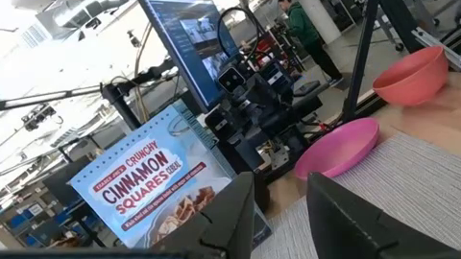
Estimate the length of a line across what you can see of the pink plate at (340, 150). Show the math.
Physical size ≈ 18.5 cm
Opposite edges: (299, 177), (377, 125)
Size in the image = √((377 - 299)² + (177 - 125)²) = 94 px
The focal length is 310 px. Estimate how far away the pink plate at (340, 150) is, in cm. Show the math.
Distance from the camera = focal length · physical size / size in the image = 310 · 18.5 / 94 = 61.0 cm
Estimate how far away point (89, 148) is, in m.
4.674
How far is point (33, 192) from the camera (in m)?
4.524
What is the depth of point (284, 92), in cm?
59.8
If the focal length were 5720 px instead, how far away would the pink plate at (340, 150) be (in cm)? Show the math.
Distance from the camera = focal length · physical size / size in the image = 5720 · 18.5 / 94 = 1125.7 cm
